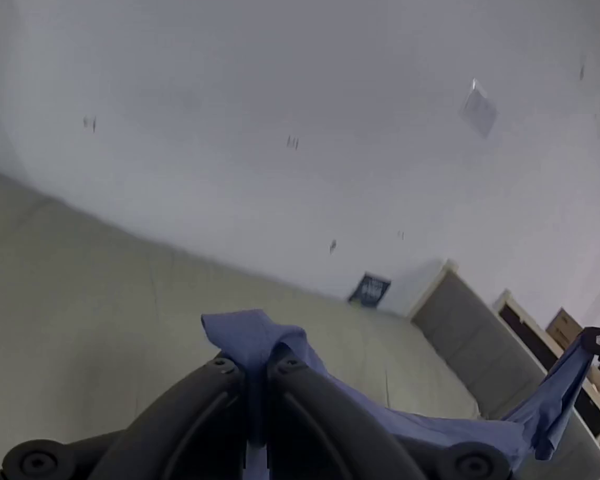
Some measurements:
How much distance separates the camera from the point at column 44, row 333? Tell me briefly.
Estimated at 477mm.
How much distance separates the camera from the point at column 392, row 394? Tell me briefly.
Estimated at 922mm.
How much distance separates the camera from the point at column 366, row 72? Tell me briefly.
Estimated at 908mm.
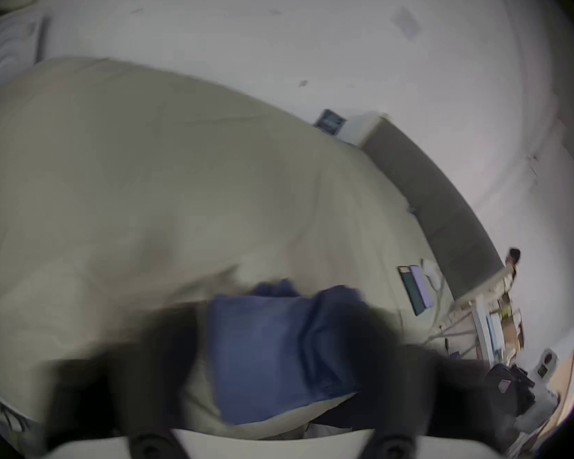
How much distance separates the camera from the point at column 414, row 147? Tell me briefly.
Estimated at 968mm.
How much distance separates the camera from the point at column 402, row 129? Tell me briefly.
Estimated at 1153mm.
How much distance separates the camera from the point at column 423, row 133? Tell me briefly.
Estimated at 1173mm.
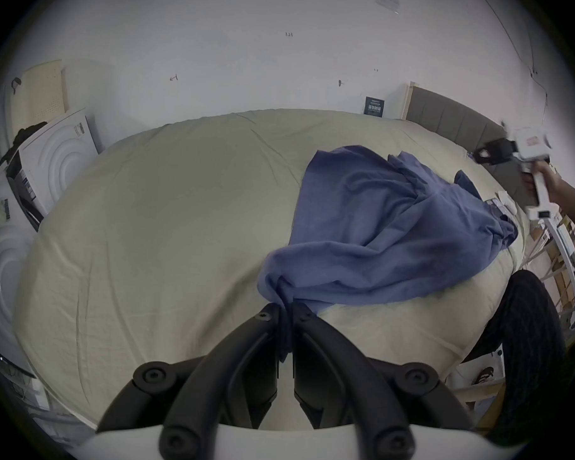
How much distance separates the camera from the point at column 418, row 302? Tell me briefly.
Estimated at 177mm.
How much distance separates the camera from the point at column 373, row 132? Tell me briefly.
Estimated at 579mm.
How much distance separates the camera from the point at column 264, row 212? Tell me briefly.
Estimated at 250mm.
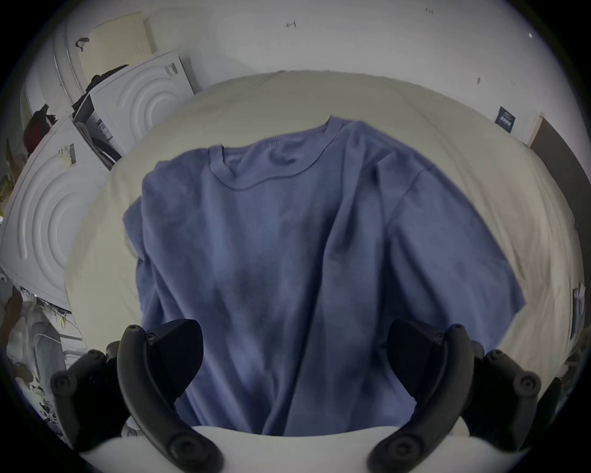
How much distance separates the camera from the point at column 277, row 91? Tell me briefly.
Estimated at 245mm.
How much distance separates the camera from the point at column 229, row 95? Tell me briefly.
Estimated at 283mm.
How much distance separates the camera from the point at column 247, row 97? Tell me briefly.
Estimated at 256mm.
